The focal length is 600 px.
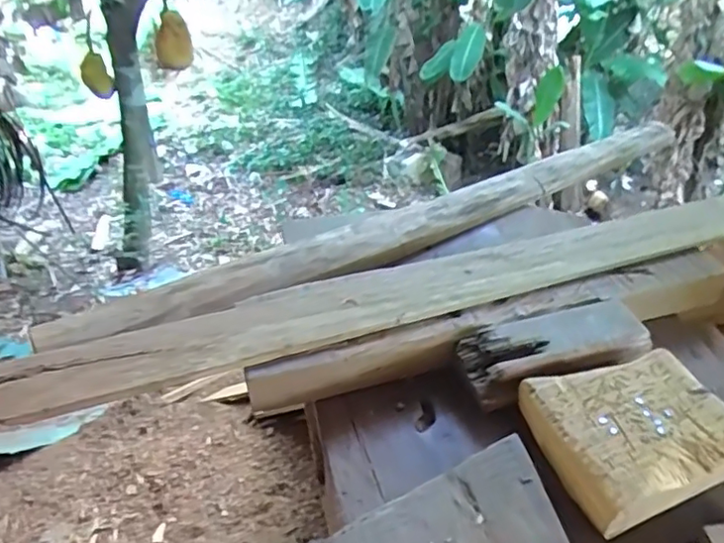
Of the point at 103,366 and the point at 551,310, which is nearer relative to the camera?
the point at 103,366

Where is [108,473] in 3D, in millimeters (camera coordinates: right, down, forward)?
(-592, 472, 1424)

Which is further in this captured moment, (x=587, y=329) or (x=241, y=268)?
(x=241, y=268)

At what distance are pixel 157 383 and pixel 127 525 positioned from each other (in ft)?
3.309

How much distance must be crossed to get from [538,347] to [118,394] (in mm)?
322

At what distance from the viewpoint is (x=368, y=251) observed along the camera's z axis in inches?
24.82

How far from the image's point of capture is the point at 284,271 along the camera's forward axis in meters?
0.582

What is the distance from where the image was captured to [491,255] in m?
0.571

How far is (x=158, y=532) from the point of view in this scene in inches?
49.48

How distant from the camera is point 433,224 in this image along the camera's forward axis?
26.29 inches

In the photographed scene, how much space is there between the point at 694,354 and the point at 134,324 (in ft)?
1.608

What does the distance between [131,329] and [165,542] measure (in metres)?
0.918

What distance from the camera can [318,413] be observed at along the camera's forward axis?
0.483 metres

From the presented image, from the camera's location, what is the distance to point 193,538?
1248mm

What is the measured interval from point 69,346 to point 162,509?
0.979m

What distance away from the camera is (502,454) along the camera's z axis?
416 mm

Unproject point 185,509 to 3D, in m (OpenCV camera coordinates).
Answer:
(-0.383, 0.519, 1.319)

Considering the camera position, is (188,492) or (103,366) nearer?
(103,366)

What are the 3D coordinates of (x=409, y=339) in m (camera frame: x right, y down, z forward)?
(0.039, 0.055, 0.489)

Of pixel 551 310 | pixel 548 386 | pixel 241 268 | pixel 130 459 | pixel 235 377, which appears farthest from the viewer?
pixel 235 377

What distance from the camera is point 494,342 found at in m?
0.488

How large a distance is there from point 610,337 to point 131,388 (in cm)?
37.6

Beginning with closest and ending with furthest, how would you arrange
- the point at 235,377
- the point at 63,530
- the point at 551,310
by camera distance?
the point at 551,310 < the point at 63,530 < the point at 235,377
